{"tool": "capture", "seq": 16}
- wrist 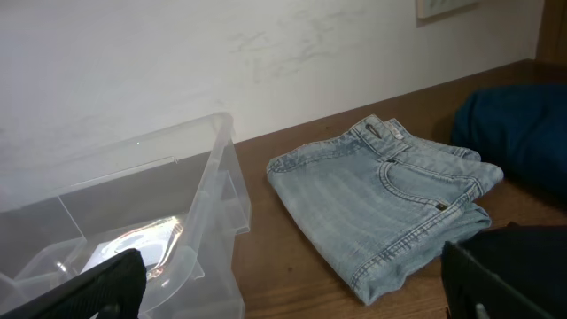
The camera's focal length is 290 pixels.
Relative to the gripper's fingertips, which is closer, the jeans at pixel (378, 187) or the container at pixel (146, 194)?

the jeans

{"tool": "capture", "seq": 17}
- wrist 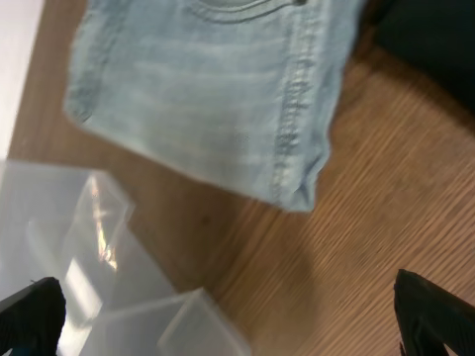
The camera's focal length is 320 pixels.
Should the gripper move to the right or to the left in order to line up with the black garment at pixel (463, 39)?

right

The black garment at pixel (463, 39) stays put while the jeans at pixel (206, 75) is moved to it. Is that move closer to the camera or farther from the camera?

closer

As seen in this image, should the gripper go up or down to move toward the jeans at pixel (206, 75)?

up

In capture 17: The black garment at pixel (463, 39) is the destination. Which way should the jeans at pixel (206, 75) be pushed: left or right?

right

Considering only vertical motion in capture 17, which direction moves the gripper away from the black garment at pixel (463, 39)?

down

